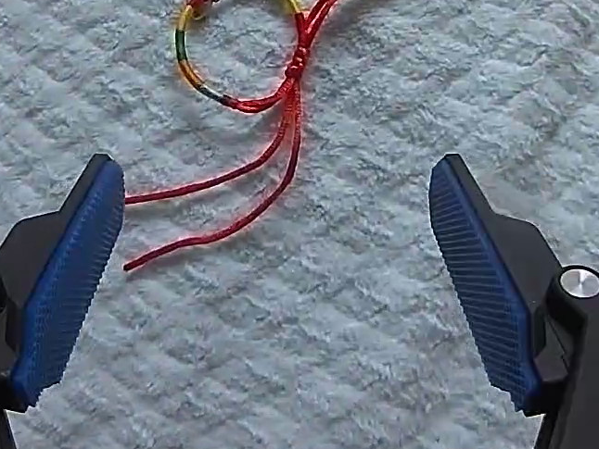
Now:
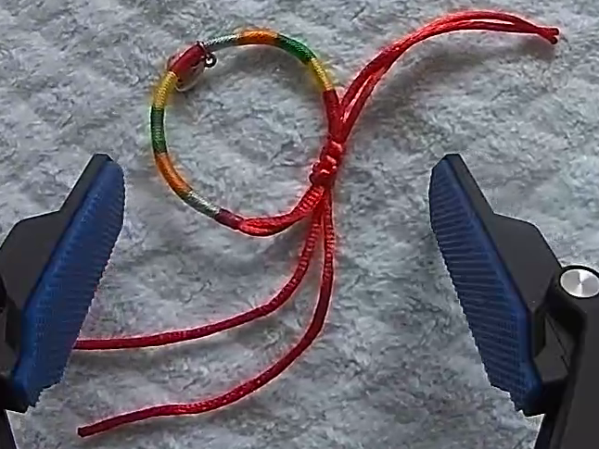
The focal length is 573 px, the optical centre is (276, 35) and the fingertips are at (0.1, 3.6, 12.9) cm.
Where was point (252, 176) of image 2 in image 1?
[247, 75]
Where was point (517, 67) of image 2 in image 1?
out of view
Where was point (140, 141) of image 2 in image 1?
[168, 56]
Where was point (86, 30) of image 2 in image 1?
out of view
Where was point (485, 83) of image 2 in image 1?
[414, 7]
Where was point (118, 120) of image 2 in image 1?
[152, 43]
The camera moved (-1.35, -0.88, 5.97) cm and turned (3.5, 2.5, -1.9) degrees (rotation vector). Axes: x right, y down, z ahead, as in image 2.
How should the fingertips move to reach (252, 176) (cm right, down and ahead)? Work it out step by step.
Match in image 1: (247, 75)
Lens distortion: small
With the camera's turn undone = (247, 75) rotated by (-3.5, -2.5, 1.9) degrees = (220, 109)
Disparity in y = 109 − 176 = -67 px
Pixels from centre = 109 − 35 = 74 px
Depth = (focal length × move down − pixels from centre × move ahead) / disparity = (573 × (-0.88) − 74 × 5.97) / (-67) = (-504.24 − 441.78) / (-67) = -946.02 / (-67) = 14.1 cm
Right of the camera = (x − centre x) × depth / focal length = (252 − 276) × 14.1 / 573 = -0.6 cm
Down from the camera = (y − centre y) × depth / focal length = (176 − 35) × 14.1 / 573 = 3.5 cm
From the fingertips = (right, down, depth) − fingertips = (-0.6, 3.5, 14.1) − (0.1, 3.6, 12.9) = (-0.7, -0.1, 1.2) cm
Is that point where the fingertips would close? maybe
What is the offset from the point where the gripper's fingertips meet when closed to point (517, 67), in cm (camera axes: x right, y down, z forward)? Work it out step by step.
Match in image 1: out of view, so can't triangulate
Estimated depth ≈ 14.0 cm
Right of the camera ≈ 6.3 cm
Down from the camera ≈ 0.8 cm
From the fingertips = (right, down, depth) − fingertips = (6.3, 0.8, 14.0) − (0.1, 3.6, 12.9) = (6.2, -2.8, 1.1) cm
Is that point where the fingertips would close? no
